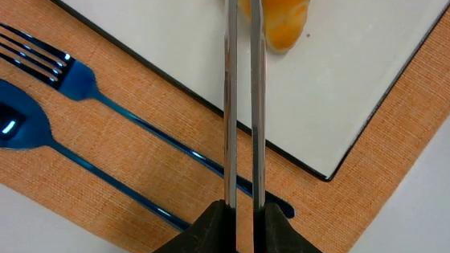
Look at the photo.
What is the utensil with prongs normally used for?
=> It is normally used for picking up food to eat.
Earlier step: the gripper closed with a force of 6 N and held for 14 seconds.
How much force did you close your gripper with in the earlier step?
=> I closed my gripper with a force of 6 N.
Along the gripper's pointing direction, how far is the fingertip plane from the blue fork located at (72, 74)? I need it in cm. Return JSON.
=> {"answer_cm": 9.0}
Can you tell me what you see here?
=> I see my gripper above a white plate with a yellow-orange item on it, next to a blue fork and a blue spoon on a tan mat.
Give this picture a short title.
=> Blue cutlery beside a white plate
